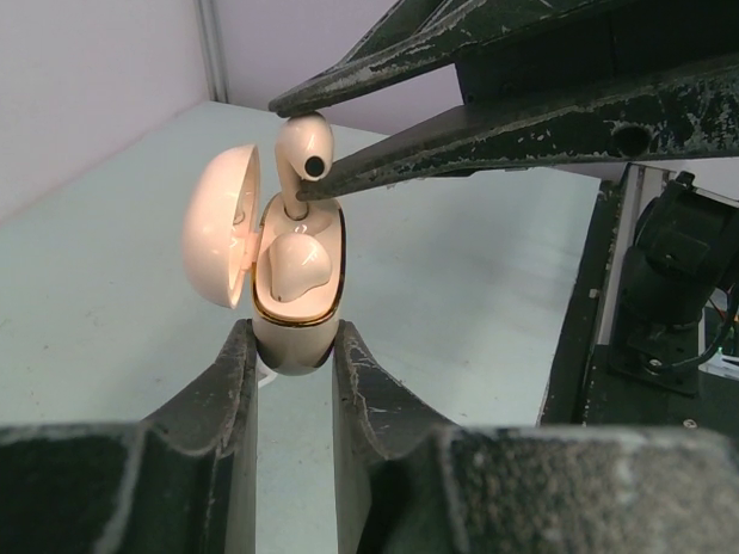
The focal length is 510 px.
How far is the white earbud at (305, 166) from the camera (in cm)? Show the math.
Physical size ≈ 1.4 cm
Edge pixels: (277, 166), (331, 166)
Apparent size = 331 - 277 = 54 px
Distance from the camera = focal length * physical size / apparent size = 510 * 1.4 / 54 = 13.2 cm
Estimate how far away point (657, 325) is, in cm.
48.3
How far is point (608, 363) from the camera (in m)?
0.466
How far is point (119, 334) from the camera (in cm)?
53.3
